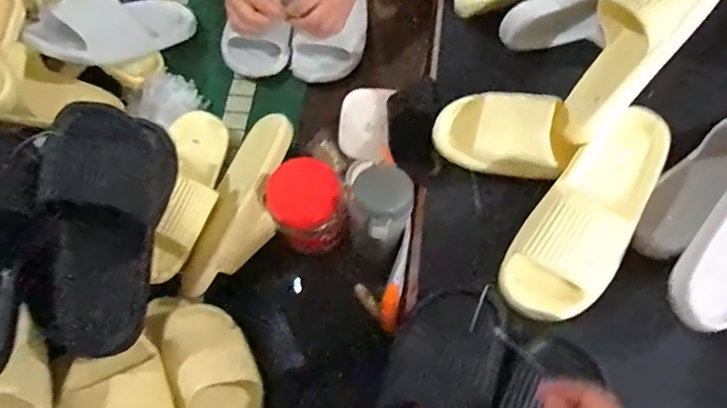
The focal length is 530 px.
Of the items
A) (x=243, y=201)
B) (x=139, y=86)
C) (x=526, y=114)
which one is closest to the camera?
(x=526, y=114)

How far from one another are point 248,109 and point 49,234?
0.37 m

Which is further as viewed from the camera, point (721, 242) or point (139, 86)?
point (139, 86)

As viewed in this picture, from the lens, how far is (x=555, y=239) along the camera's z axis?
0.59m

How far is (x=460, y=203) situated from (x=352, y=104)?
9.28 inches

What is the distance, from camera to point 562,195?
1.962 feet

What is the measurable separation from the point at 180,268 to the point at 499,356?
40.6 centimetres

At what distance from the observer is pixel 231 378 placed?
2.032 feet

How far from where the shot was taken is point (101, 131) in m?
0.62

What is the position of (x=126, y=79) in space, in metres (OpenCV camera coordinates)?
(-0.351, -0.185, 0.801)

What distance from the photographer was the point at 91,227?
0.57 m

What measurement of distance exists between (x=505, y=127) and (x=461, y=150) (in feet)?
0.18

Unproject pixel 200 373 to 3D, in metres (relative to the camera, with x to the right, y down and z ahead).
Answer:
(-0.184, 0.192, 0.604)

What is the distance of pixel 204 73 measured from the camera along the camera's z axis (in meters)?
0.84

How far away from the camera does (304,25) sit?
81.1 centimetres

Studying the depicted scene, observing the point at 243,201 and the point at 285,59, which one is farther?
the point at 285,59

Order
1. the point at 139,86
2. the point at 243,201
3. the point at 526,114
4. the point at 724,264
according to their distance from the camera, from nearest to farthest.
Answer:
the point at 724,264, the point at 526,114, the point at 243,201, the point at 139,86

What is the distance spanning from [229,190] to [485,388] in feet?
1.35

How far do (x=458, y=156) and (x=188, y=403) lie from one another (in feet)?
1.35

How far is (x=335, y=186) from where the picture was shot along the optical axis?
631 mm

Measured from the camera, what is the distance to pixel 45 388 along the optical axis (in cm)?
57.0

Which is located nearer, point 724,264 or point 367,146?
point 724,264

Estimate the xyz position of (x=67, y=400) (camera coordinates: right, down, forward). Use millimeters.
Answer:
(-316, 211, 573)
